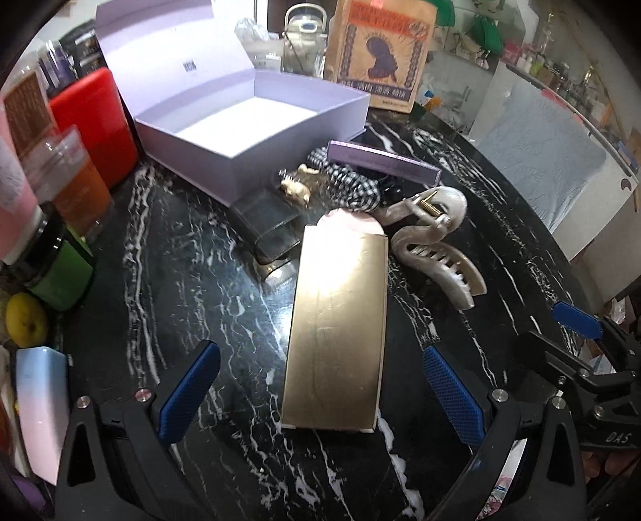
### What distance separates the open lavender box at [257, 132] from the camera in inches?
10.7

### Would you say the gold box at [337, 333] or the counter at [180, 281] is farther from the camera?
counter

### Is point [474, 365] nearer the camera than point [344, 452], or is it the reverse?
point [344, 452]

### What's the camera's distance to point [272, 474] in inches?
4.1

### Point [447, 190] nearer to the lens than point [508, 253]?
Yes

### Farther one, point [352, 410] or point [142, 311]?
point [142, 311]

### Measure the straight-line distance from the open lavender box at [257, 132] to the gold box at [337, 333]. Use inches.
10.8

